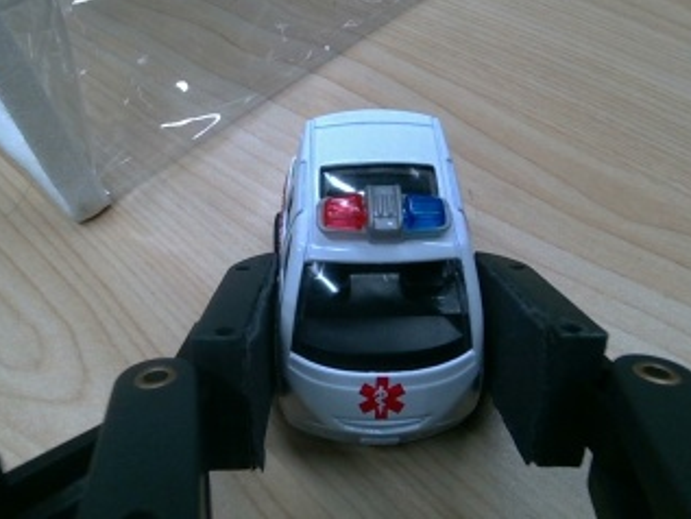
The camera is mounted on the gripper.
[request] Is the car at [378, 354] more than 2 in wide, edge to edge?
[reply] Nope
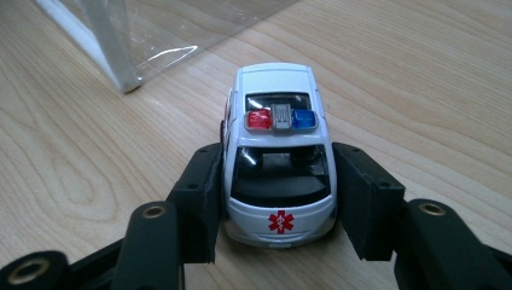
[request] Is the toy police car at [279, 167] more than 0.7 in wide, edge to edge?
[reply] Yep
